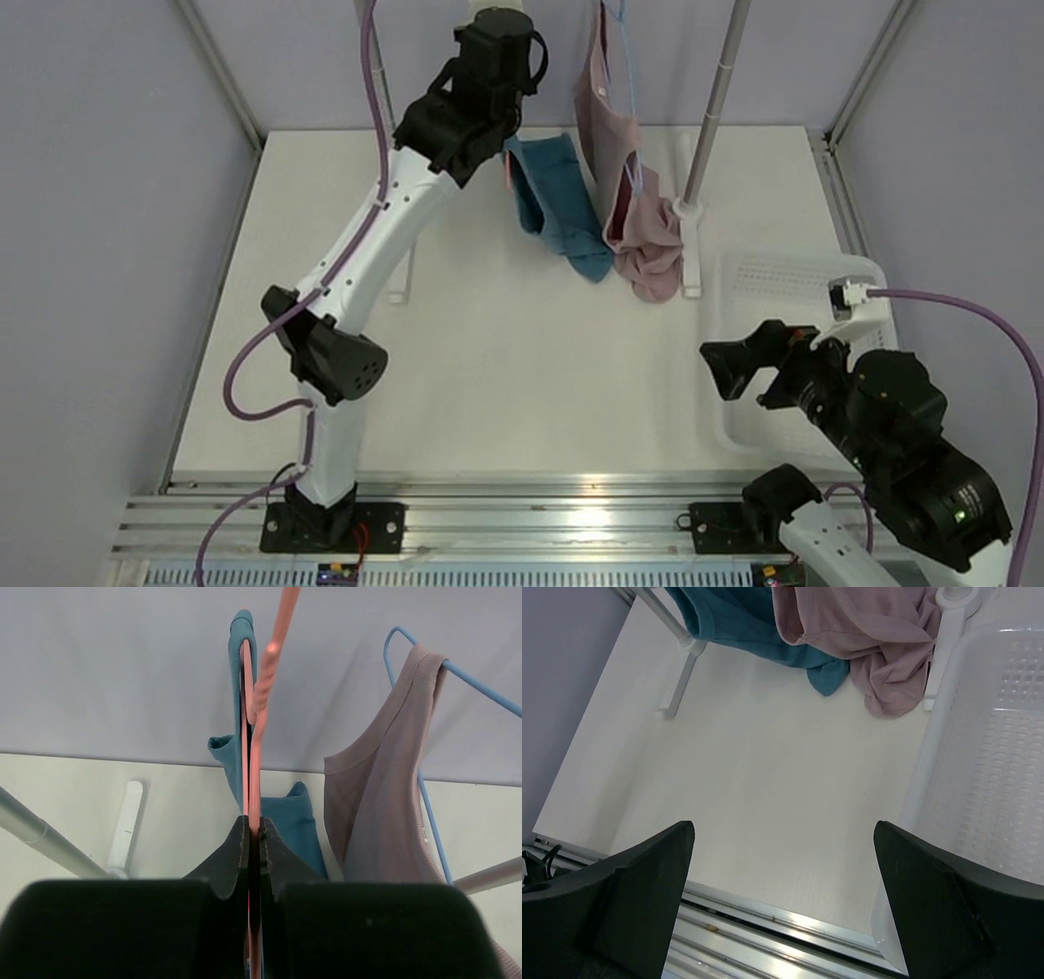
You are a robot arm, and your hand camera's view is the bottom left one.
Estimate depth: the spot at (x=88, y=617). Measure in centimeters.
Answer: 35.4 cm
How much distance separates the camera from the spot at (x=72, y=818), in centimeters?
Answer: 54.8 cm
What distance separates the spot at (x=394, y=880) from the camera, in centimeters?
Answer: 28.9 cm
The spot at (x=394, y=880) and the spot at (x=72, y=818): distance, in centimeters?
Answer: 52.1 cm
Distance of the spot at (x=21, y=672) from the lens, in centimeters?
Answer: 42.7 cm
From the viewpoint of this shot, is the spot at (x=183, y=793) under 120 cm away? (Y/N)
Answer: Y
